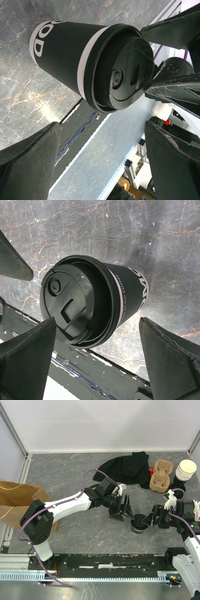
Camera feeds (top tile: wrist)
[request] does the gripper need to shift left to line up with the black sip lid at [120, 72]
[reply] no
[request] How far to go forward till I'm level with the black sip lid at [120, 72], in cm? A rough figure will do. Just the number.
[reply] 4
